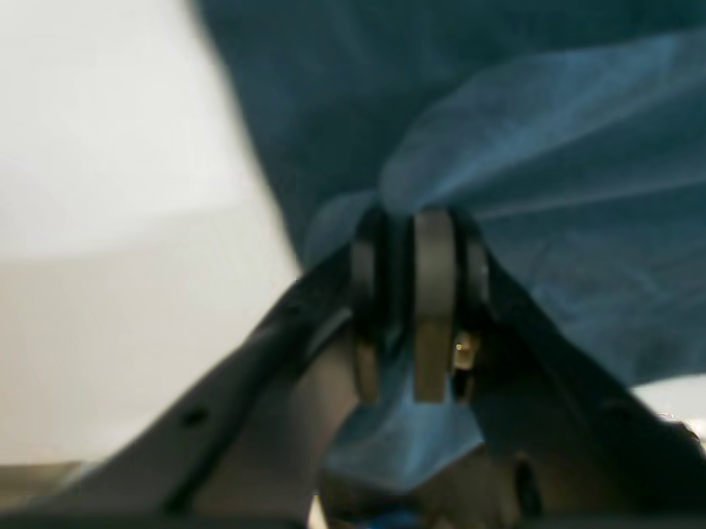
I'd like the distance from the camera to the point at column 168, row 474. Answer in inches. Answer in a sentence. The point at column 168, row 474 sits 2.2 inches from the camera.
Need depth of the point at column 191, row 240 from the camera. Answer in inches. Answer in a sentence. The range from the camera to the point at column 191, row 240 is 7.3 inches.
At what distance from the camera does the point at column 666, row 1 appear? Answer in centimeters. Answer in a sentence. Along the camera's viewing axis, the point at column 666, row 1 is 10.8 centimeters out.
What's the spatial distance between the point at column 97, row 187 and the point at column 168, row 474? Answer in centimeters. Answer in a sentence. The point at column 168, row 474 lies at a distance from the point at column 97, row 187 of about 16.7 centimeters.
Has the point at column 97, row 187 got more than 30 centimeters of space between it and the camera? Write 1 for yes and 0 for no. 0
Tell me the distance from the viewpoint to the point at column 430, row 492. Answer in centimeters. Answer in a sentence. The point at column 430, row 492 has a depth from the camera of 53.4 centimeters.
